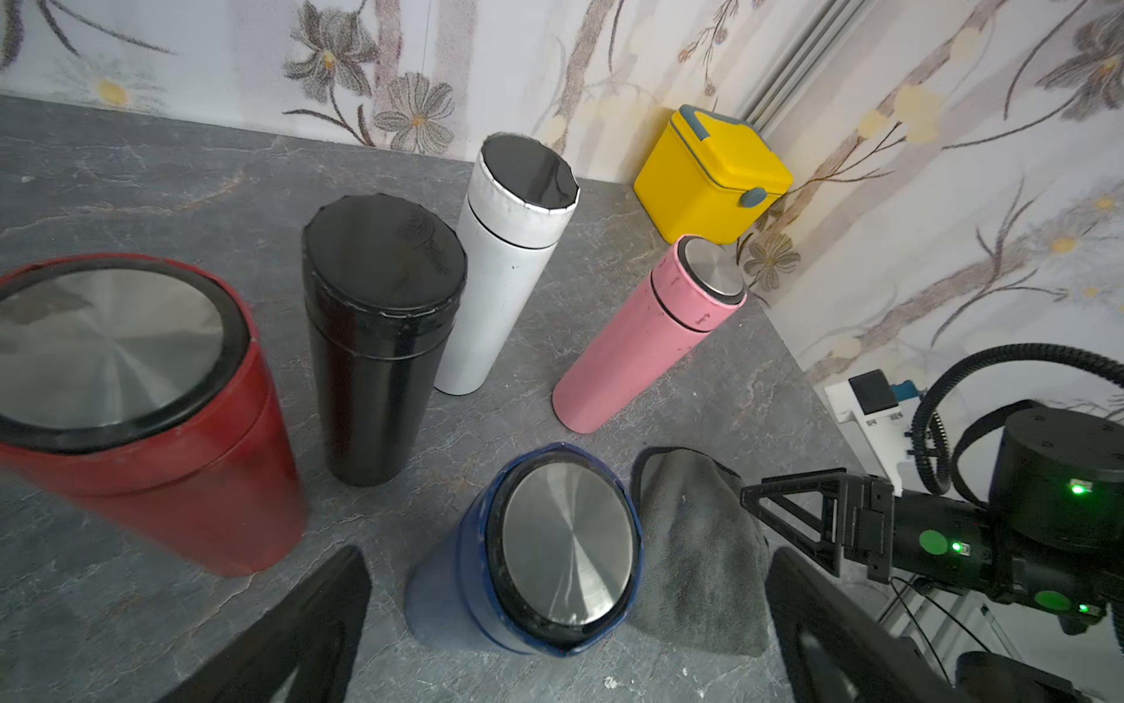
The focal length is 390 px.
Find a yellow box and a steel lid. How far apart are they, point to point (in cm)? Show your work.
Yellow box: pixel (712, 177), depth ~ 59.8 cm
Steel lid: pixel (708, 262), depth ~ 27.3 cm
Difference across the image ~ 22.1 cm
Depth difference = 59.8 - 27.3 = 32.5 cm
Total distance = sqrt(difference across the image**2 + depth difference**2) = sqrt(22.1**2 + 32.5**2) = 39.3 cm
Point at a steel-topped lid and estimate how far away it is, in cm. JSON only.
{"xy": [123, 335], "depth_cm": 10.1}
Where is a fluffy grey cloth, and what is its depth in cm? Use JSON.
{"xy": [700, 606], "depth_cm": 37.2}
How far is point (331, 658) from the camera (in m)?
0.080
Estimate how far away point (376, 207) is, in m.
0.167
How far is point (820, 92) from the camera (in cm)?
68.1
